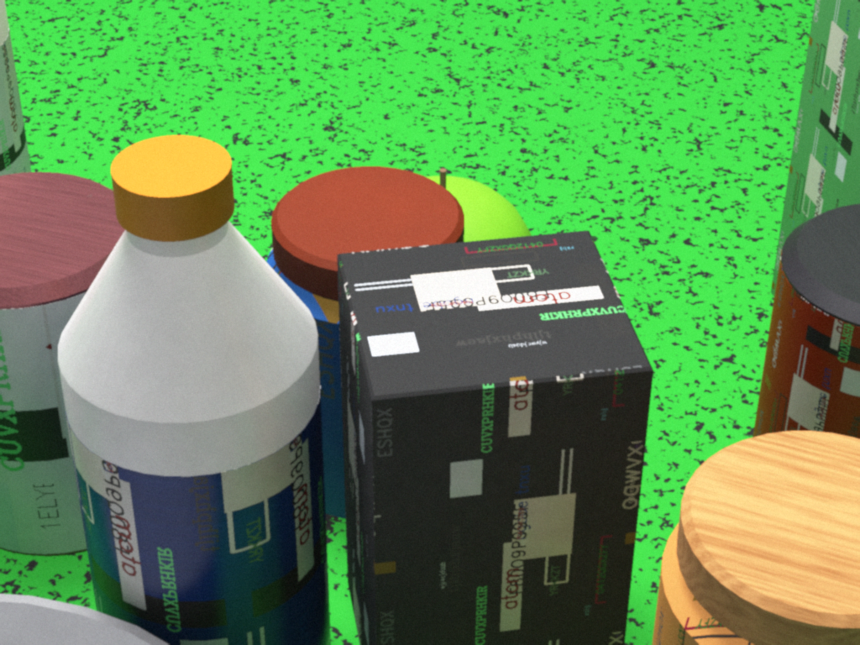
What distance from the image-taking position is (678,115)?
2.667 feet

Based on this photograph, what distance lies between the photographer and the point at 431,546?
0.46 metres

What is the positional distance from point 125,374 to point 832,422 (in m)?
0.21

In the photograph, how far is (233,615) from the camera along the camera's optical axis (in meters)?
0.47

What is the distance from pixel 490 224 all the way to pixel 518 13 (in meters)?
0.31

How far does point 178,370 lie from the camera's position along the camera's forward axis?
0.43m

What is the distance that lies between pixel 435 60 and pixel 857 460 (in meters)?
0.51

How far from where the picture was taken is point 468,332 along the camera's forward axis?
452 millimetres

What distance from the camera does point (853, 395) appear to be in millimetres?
492

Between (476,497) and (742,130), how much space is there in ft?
1.30

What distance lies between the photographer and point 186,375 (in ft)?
1.41

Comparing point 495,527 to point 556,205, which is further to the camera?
point 556,205

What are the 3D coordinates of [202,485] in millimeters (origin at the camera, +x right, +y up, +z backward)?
(-59, -43, -443)

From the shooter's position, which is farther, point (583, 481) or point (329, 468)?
point (329, 468)

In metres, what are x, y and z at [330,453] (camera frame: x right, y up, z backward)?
(-0.033, -0.043, -0.561)

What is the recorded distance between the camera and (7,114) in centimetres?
62.4

